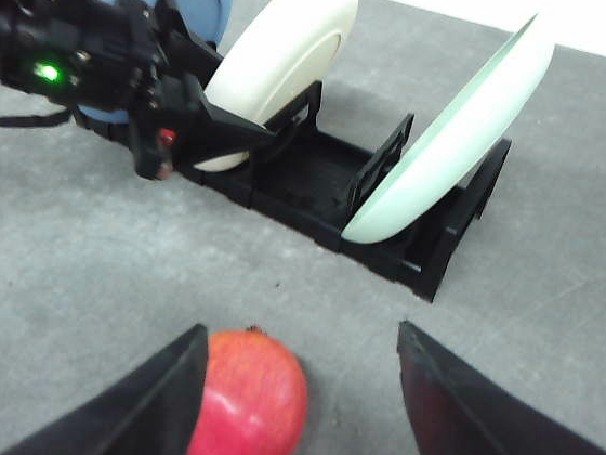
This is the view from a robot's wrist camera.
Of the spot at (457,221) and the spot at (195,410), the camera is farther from the spot at (457,221).
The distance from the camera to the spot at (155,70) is 28.7 centimetres.
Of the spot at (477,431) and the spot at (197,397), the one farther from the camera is the spot at (197,397).
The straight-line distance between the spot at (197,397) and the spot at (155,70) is 22.6 centimetres.
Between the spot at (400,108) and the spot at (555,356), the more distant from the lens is the spot at (400,108).
